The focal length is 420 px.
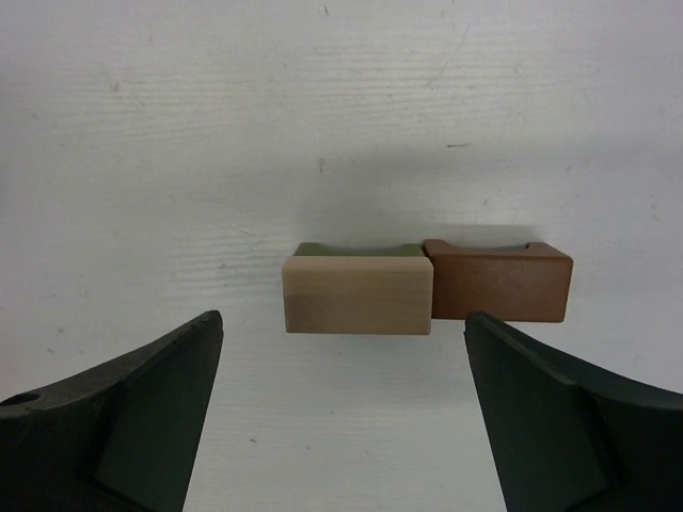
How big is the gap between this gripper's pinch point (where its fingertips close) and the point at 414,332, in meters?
0.033

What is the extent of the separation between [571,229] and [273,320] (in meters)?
0.149

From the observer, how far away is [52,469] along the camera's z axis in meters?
0.063

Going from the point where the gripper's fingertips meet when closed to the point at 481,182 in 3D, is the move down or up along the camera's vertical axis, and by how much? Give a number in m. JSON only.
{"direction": "up", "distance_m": 0.054}

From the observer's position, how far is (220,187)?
7.72 inches

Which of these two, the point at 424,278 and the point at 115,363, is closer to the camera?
the point at 115,363

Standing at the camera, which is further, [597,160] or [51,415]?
[597,160]

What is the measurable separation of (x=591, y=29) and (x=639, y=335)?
0.143m

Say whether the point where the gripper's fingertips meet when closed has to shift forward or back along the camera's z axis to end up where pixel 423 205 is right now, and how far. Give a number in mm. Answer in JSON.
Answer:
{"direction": "forward", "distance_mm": 44}

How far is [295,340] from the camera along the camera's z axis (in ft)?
0.710

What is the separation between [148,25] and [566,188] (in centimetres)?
19.5

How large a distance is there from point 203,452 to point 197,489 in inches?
1.08

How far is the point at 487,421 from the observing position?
0.421ft

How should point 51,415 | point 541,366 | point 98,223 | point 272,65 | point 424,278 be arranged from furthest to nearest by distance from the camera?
point 98,223
point 272,65
point 424,278
point 541,366
point 51,415

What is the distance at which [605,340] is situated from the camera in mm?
207

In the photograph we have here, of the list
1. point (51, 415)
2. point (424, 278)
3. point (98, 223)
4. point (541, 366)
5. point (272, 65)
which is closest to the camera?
point (51, 415)

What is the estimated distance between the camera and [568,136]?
0.181 metres

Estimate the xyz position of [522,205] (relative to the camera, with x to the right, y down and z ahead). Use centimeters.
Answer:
(7.8, -2.6, 19.0)

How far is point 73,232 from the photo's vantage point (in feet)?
0.673

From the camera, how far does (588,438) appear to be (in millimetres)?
74

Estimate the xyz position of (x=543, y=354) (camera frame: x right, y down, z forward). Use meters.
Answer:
(0.046, 0.022, 0.100)

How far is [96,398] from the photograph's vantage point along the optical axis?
7.5 cm

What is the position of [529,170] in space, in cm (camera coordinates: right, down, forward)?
(8.0, -4.1, 18.6)

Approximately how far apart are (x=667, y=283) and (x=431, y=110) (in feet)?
0.454

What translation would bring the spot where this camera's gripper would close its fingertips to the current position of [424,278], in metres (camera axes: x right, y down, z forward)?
(0.029, -0.012, 0.010)

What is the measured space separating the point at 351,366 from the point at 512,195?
0.115 m
